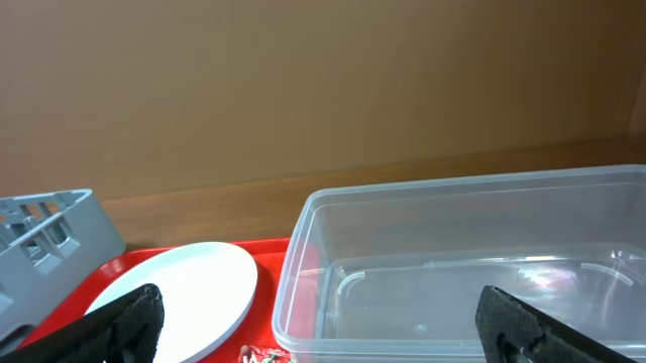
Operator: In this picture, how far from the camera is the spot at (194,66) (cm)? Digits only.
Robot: 55.1
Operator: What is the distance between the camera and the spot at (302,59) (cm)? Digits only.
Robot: 53.9
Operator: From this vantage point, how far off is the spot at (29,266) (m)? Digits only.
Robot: 0.347
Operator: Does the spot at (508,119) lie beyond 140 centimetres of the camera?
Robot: No.
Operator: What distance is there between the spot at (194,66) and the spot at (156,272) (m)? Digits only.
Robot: 0.342
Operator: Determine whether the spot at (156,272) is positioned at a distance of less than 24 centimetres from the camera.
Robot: No.
